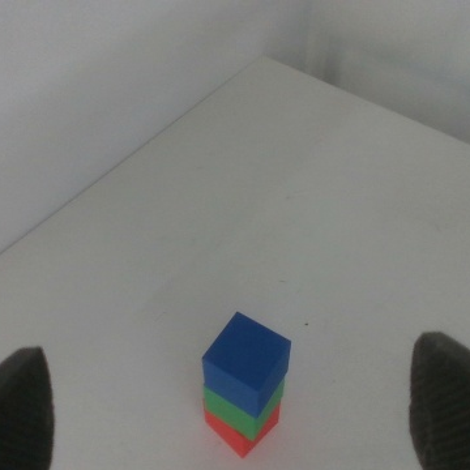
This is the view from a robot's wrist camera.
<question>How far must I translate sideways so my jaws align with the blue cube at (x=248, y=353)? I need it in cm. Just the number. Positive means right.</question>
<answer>2.1</answer>
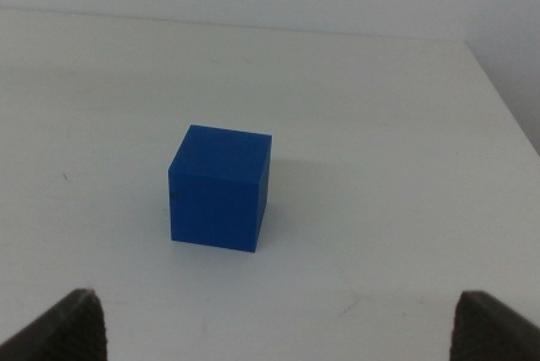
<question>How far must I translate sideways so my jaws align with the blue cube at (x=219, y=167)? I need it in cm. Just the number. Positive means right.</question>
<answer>-2.3</answer>
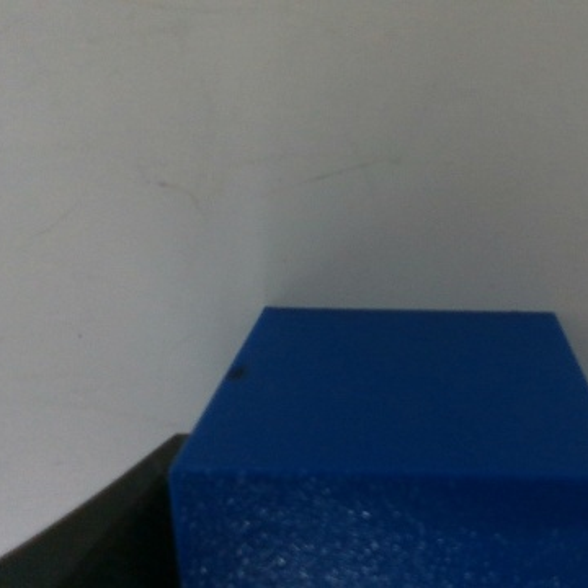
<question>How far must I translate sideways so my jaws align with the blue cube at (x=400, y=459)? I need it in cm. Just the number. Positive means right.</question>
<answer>-0.5</answer>
